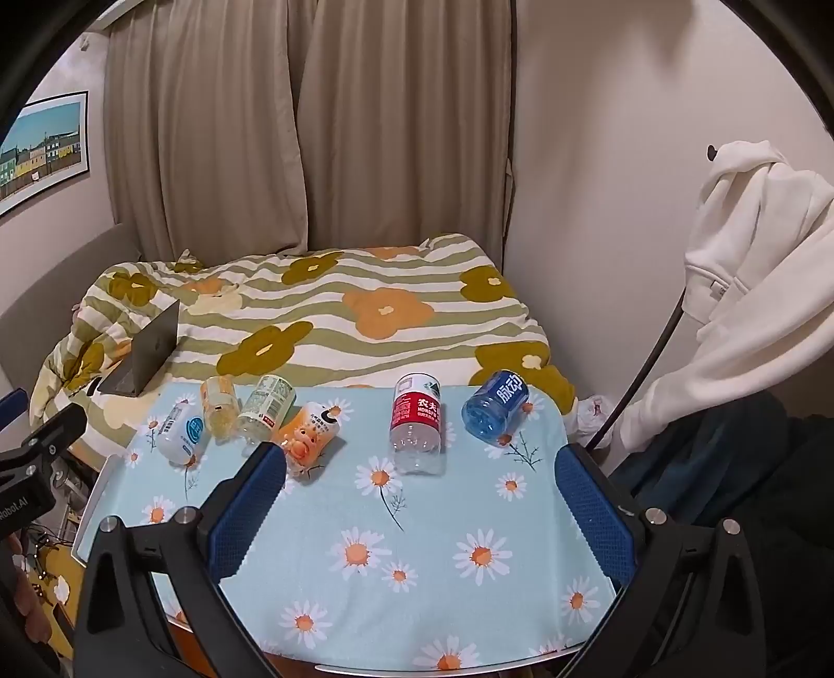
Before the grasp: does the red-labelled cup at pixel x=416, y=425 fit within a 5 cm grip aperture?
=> no
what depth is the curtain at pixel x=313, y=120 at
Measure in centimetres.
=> about 110.3 cm
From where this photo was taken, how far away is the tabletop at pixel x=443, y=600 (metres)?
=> about 0.256 m
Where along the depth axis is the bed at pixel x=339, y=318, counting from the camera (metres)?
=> about 0.941 m
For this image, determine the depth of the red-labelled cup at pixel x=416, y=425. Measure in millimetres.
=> about 373 mm
